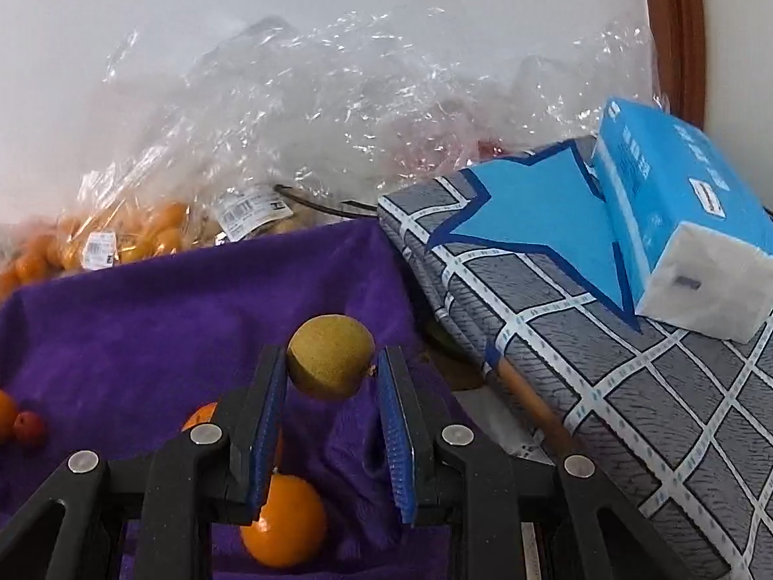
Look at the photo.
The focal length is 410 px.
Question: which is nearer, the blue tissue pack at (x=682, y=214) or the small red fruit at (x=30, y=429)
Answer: The blue tissue pack

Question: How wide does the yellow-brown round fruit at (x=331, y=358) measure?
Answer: 1.0 in

